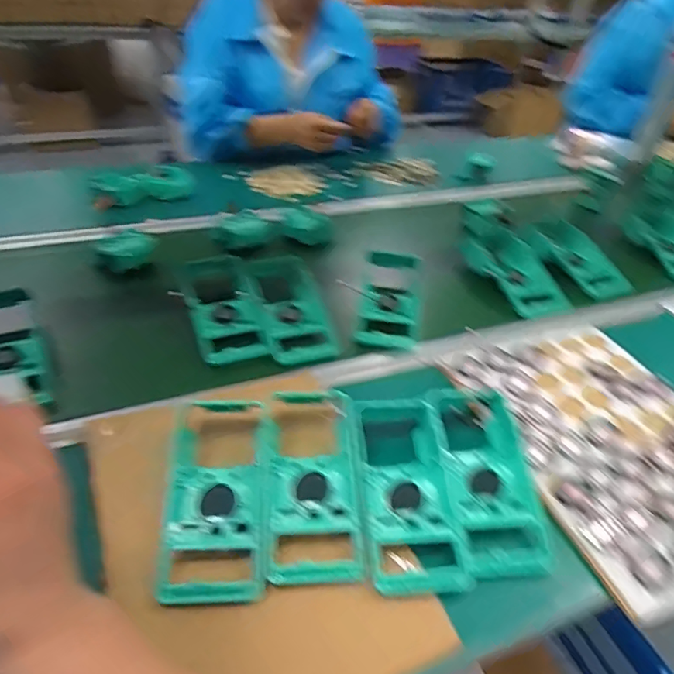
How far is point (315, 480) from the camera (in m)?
0.45
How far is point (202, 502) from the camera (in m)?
0.43
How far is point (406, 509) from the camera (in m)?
0.45
